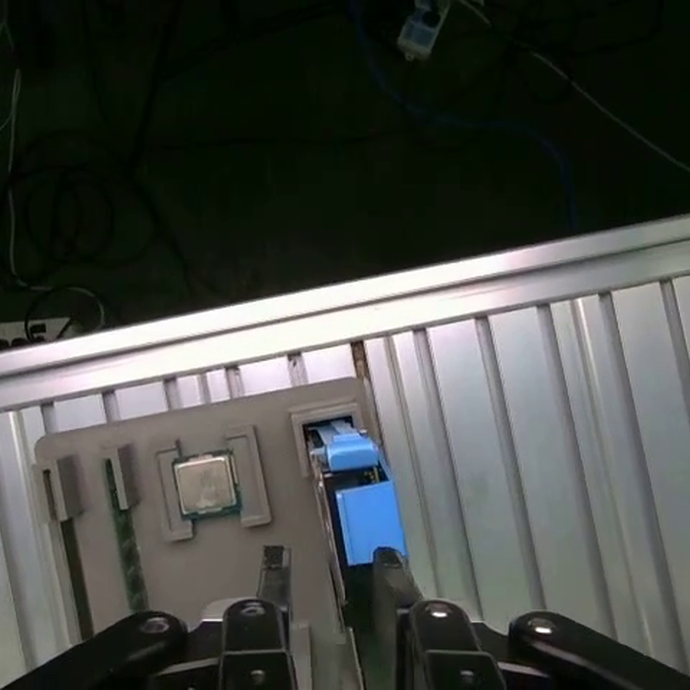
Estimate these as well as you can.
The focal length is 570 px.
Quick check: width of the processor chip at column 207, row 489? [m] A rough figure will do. 0.03 m
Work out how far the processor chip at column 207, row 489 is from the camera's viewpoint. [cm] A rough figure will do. Maybe 33 cm.
